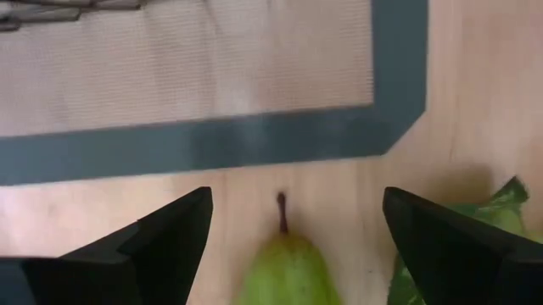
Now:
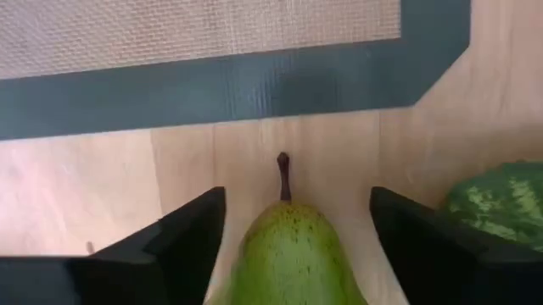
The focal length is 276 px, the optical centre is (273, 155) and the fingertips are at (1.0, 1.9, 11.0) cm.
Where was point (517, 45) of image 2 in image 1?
[461, 110]
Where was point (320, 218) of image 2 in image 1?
[311, 249]
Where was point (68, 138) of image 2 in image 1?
[99, 181]
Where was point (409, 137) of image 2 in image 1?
[381, 179]
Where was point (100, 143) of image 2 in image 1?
[127, 185]
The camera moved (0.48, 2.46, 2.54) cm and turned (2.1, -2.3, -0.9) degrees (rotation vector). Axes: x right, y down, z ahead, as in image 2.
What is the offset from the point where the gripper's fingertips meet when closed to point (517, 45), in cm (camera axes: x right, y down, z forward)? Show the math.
In image 1: (461, 110)
Lens distortion: small
Without the rotation = (461, 110) rotated by (-2.1, 2.3, 0.9) degrees = (477, 122)
Parallax in y = 122 - 45 = 77 px
Pixels from centre = 122 - 155 = -33 px
Depth = (focal length × move down - pixels from centre × move ahead) / parallax = (276 × 2.46 - (-33) × 2.54) / 77 = (678.96 - (-83.82)) / 77 = 762.78 / 77 = 9.9 cm
Right of the camera = (x - centre x) × depth / focal length = (517 - 273) × 9.9 / 276 = 8.8 cm
Down from the camera = (y - centre y) × depth / focal length = (45 - 155) × 9.9 / 276 = -3.9 cm
From the fingertips = (right, down, depth) - fingertips = (8.8, -3.9, 9.9) - (1.0, 1.9, 11.0) = (7.8, -5.8, -1.1) cm
Between the fingers? no
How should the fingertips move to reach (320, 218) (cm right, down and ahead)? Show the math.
In image 1: (311, 249)
Lens distortion: small
Without the rotation = (311, 249) rotated by (-2.1, 2.3, 0.9) degrees = (321, 262)
Parallax in y = 262 - 218 = 44 px
Pixels from centre = 262 - 155 = 107 px
Depth = (focal length × move down - pixels from centre × move ahead) / parallax = (276 × 2.46 - 107 × 2.54) / 44 = (678.96 - 271.78) / 44 = 407.18 / 44 = 9.3 cm
Right of the camera = (x - centre x) × depth / focal length = (320 - 273) × 9.3 / 276 = 1.6 cm
Down from the camera = (y - centre y) × depth / focal length = (218 - 155) × 9.3 / 276 = 2.1 cm
From the fingertips = (right, down, depth) - fingertips = (1.6, 2.1, 9.3) - (1.0, 1.9, 11.0) = (0.6, 0.2, -1.7) cm
Between the fingers? yes
